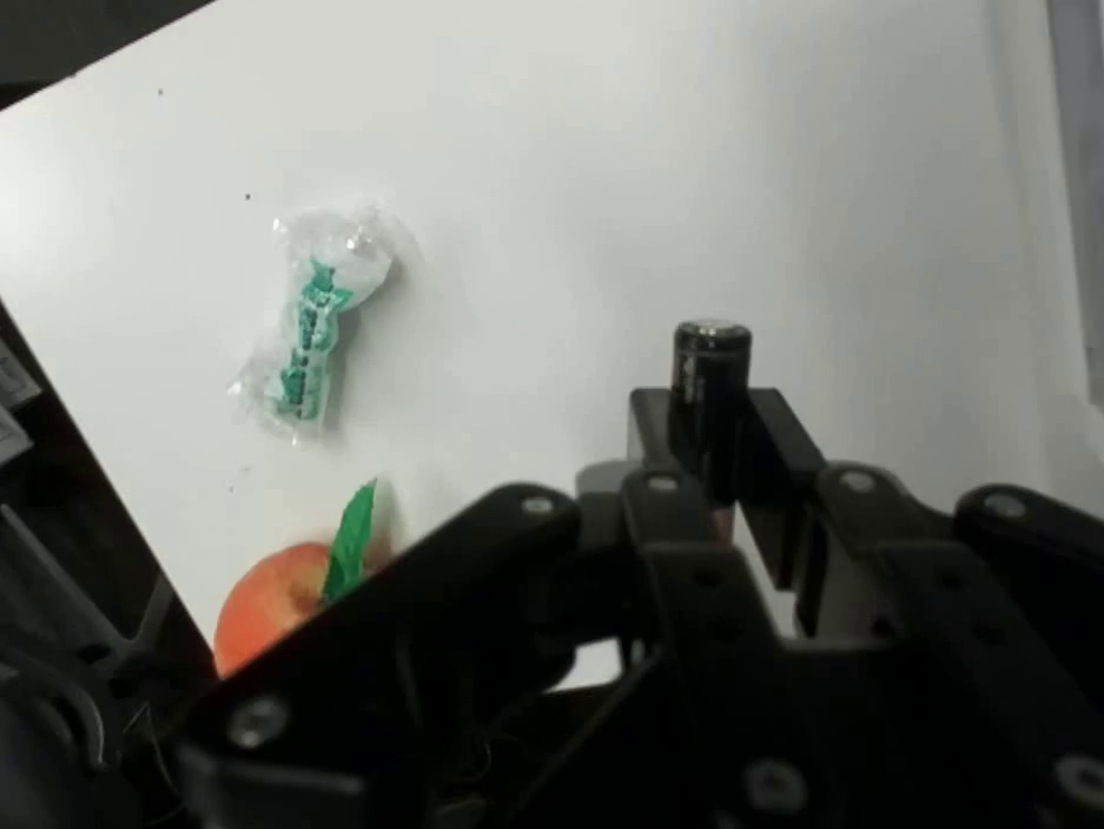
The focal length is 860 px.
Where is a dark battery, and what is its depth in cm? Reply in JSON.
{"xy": [712, 343], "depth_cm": 15.4}
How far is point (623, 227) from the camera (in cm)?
28.4
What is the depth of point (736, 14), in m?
0.25
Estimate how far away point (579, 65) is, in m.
0.27
